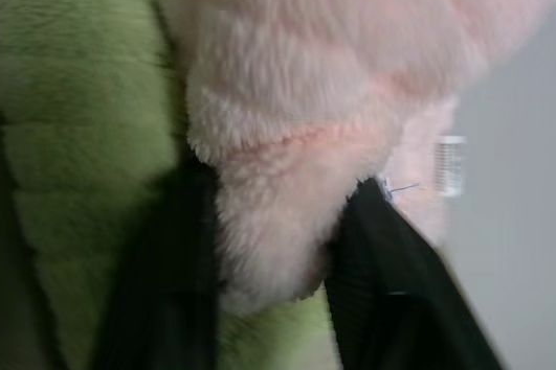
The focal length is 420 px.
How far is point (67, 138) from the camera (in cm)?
7.7
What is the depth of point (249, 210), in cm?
7.0
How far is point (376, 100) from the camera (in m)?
0.07
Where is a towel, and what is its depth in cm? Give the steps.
Location: (85, 85)
Edges: (2, 131), (176, 104)
Apparent size = sqrt((176 - 2)^2 + (131 - 104)^2) = 176 px
True size: about 3.3 cm
Depth = focal length * true size / apparent size = 420 * 3.3 / 176 = 7.9 cm
